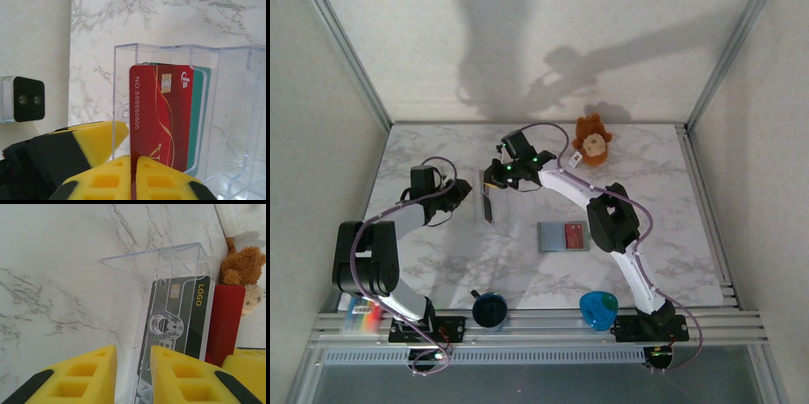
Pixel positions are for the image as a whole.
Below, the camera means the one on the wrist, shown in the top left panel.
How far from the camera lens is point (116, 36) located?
0.905 feet

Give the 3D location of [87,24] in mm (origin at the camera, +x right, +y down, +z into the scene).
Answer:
(-99, -166, 351)

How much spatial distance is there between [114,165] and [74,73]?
0.385 m

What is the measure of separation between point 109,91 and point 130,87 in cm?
23.2

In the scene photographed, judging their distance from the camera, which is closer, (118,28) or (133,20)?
(133,20)

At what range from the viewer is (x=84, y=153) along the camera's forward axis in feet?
0.393

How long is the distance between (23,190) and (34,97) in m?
0.087

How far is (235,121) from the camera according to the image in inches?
5.89

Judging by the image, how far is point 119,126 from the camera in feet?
0.469

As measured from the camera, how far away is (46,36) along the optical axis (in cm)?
42.3

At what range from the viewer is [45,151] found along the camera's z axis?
0.403ft

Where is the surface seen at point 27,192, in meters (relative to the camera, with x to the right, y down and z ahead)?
(-0.081, 0.069, 0.123)

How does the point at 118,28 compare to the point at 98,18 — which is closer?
the point at 118,28

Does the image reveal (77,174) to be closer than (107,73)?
Yes

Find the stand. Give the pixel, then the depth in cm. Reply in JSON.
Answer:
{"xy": [226, 104], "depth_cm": 15.4}

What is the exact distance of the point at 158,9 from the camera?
0.205 metres

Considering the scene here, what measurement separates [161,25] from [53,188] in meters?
0.205

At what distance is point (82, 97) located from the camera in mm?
397
